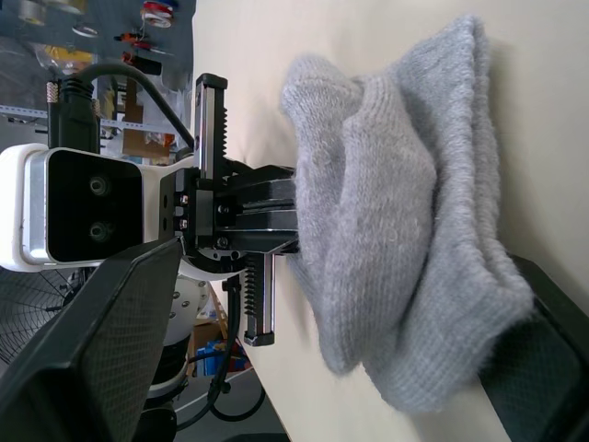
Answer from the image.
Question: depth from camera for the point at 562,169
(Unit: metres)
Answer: I'd say 0.074 m.

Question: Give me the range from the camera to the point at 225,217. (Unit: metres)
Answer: Depth: 0.155 m.

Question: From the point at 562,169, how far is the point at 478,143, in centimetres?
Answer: Around 1.9 cm.

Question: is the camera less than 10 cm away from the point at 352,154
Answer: yes

